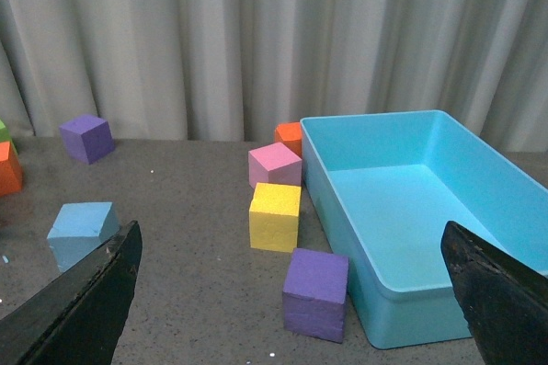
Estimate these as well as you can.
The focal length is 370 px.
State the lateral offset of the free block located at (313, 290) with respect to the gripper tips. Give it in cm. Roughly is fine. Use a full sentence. The TCP must translate sideways to align with the free block located at (313, 290), by 5 cm right.
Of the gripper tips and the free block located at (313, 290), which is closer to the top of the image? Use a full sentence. The gripper tips are nearer the top of the image than the free block located at (313, 290).
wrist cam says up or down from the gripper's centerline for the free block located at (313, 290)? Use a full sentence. In the wrist camera frame, the gripper points at the free block located at (313, 290) by going down.
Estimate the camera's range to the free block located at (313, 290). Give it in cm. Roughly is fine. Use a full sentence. The free block located at (313, 290) lies at roughly 34 cm from the camera.
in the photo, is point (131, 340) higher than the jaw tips No.
